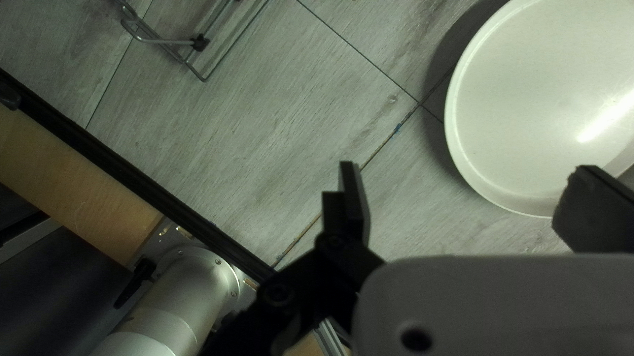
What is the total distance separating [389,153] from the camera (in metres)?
0.425

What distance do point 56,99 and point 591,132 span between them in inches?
25.21

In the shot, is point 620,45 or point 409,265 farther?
point 620,45

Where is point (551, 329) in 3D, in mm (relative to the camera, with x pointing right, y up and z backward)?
(43, -28, -65)

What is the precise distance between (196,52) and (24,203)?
1.682 feet

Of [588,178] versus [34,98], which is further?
[34,98]

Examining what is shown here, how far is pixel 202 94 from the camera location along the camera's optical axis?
1.412 feet

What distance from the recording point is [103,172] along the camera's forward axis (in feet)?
1.586

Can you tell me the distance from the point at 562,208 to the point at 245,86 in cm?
35.1

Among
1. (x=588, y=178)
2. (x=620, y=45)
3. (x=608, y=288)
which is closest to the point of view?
(x=608, y=288)

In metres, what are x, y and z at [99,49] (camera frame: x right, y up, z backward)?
(-0.260, 0.155, -0.428)

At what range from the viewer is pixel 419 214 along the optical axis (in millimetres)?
446

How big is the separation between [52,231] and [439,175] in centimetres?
73.9

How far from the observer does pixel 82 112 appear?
0.458 meters

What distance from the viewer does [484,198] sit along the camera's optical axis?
0.428 metres

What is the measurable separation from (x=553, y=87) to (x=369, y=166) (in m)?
0.213

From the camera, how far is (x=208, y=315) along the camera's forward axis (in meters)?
0.453

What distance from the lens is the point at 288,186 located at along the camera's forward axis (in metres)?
0.456

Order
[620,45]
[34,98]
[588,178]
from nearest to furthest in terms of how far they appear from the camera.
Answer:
1. [588,178]
2. [620,45]
3. [34,98]

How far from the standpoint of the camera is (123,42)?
0.421 metres

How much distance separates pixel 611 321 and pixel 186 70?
442mm

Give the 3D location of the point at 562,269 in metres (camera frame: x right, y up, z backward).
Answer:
(0.054, -0.020, -0.077)

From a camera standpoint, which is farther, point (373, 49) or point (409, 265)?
point (373, 49)
